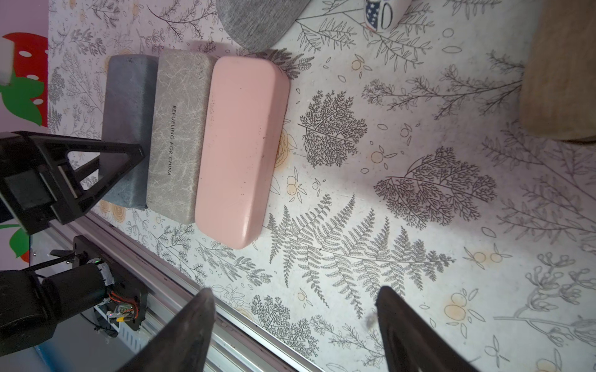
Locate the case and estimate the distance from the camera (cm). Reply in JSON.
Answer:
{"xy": [126, 106], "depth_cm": 23.8}

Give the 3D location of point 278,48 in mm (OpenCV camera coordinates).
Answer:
(-15, -116, 191)

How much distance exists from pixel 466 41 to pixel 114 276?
0.466 meters

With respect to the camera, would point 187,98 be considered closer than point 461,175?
No

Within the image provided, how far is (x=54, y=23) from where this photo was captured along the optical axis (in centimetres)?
28.4

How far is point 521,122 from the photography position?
5.13 inches

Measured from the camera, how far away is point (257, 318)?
219 millimetres

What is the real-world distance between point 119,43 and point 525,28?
15.23 inches

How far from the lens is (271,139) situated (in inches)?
7.52

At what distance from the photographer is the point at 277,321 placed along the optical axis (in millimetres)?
211

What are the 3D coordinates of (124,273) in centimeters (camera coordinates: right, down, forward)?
(-23.7, 11.7, 28.9)

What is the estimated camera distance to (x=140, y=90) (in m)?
0.230

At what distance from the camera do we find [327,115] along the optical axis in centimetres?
18.2

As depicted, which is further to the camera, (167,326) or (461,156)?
(461,156)

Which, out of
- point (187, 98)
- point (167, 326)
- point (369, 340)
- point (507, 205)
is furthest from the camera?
point (187, 98)

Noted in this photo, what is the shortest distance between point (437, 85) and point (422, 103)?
15mm

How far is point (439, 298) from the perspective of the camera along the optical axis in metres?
0.164

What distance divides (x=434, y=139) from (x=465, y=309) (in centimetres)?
12.4
